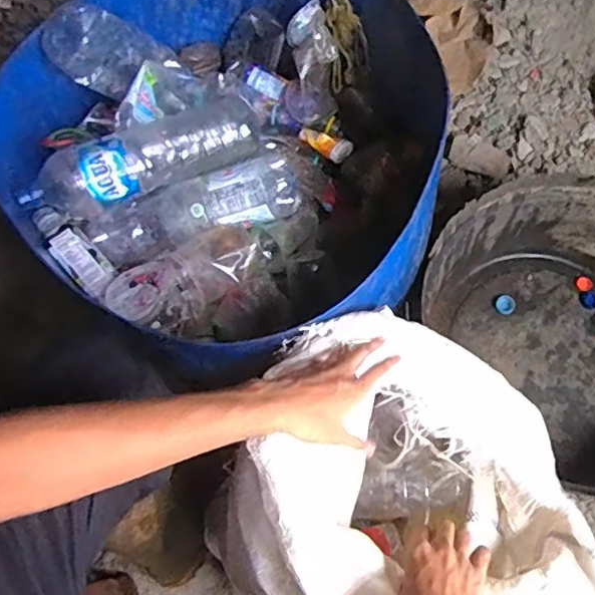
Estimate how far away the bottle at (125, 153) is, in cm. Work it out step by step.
Opposite edges: (20, 201), (259, 122)
Real size ≈ 34.0 cm
Apparent size = √((259 - 20)² + (201 - 122)²) = 252 px
Focal length ≈ 580 px
Depth = focal length · real size / apparent size = 580 · 34.0 / 252 = 78.3 cm
